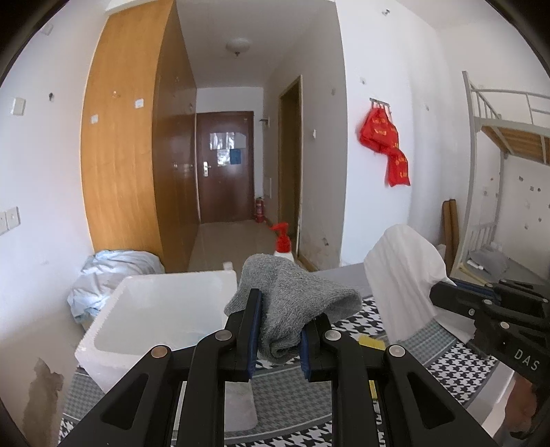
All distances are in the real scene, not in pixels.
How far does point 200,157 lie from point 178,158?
160.9 centimetres

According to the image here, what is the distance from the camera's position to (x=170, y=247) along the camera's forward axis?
59.93 inches

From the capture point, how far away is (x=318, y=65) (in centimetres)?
147.1

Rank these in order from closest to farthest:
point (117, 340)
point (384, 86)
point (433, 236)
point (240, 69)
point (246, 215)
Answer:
1. point (117, 340)
2. point (384, 86)
3. point (433, 236)
4. point (240, 69)
5. point (246, 215)

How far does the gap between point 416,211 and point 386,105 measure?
98.0 cm

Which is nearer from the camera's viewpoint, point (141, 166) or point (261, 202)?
point (141, 166)

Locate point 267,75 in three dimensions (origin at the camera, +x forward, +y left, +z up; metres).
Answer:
(2.809, 0.124, 2.395)

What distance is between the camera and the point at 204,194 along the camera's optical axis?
3647 millimetres

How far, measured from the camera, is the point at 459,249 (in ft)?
3.484

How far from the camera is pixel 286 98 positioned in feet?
8.031

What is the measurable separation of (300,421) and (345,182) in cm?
139.3

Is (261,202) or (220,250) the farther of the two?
(261,202)

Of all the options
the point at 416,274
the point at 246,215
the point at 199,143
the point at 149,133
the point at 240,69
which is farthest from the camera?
the point at 246,215

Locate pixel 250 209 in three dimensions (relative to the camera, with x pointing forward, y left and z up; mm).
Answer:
(3946, 453, 259)

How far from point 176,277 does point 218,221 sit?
12.057 feet

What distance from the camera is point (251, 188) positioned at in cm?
384.5

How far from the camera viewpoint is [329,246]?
1695 millimetres

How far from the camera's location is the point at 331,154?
5.021 feet

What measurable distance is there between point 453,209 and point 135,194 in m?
2.921

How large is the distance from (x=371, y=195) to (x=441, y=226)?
3.914 ft

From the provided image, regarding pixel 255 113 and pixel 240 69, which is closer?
pixel 240 69

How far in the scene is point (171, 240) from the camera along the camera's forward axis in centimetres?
156.5

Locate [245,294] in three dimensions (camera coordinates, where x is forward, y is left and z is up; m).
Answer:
(0.109, 0.016, -0.038)
